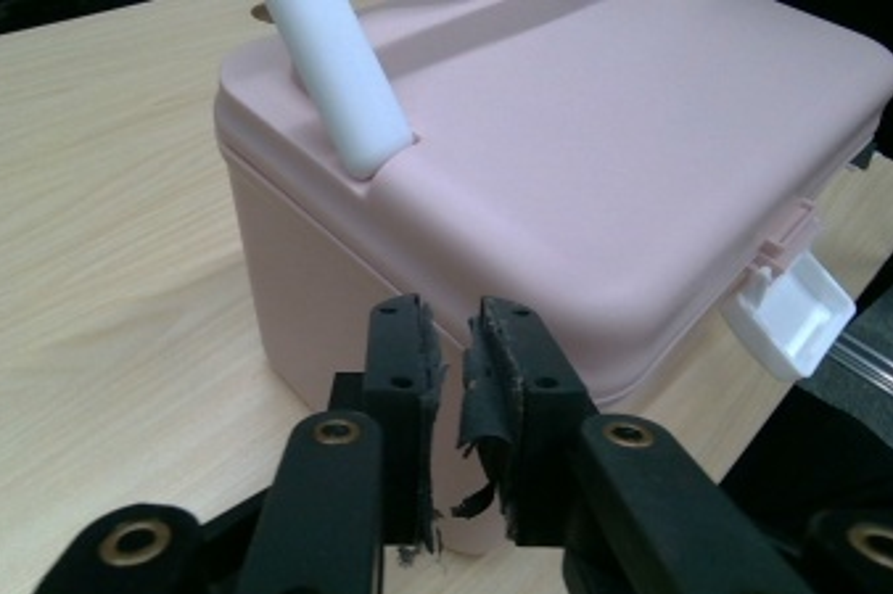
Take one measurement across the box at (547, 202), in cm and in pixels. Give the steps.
Actual span: about 18.6 cm
Edge pixels: (237, 205), (810, 200)
Span in the image = sqrt((810 - 237)^2 + (205 - 200)^2) = 573 px
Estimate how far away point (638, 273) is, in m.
0.128
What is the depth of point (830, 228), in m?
0.387
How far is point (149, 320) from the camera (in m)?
0.290
